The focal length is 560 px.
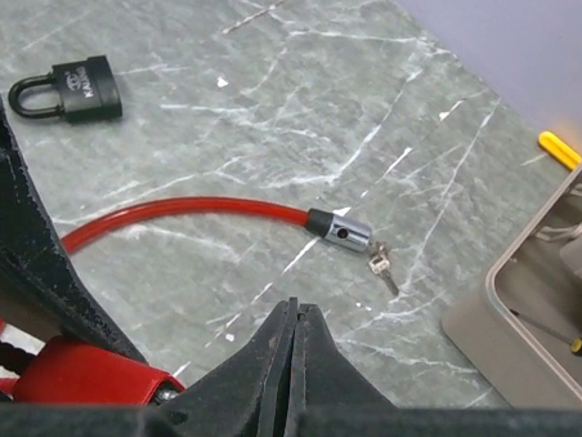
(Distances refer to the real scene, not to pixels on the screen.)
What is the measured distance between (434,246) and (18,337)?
1.239 feet

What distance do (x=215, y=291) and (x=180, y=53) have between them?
0.252m

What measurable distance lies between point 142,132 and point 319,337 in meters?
0.446

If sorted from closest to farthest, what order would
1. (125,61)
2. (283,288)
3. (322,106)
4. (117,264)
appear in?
(117,264), (283,288), (125,61), (322,106)

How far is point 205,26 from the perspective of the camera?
59.7cm

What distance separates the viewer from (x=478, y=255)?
1.860 feet

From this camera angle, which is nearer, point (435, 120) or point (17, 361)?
point (17, 361)

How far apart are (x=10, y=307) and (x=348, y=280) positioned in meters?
0.413

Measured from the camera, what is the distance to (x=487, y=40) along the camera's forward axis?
2.155ft

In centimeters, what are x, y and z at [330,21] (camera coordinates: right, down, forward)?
(4.6, -22.7, 65.4)

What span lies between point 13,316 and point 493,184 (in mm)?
572

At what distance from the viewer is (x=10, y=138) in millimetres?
94

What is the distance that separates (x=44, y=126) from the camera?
49.8cm

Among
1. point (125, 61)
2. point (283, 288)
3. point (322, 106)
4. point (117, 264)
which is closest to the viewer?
point (117, 264)

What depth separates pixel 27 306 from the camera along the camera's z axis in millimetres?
113

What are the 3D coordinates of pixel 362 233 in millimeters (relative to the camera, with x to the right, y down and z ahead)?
(66, 15, 514)

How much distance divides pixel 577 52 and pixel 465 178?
0.180m

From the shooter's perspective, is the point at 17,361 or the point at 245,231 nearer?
the point at 17,361

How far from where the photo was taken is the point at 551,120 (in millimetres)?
657

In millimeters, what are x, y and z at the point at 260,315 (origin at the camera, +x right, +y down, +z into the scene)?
(-25, 83, 477)

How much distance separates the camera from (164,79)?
555mm

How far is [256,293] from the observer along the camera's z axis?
1.589ft
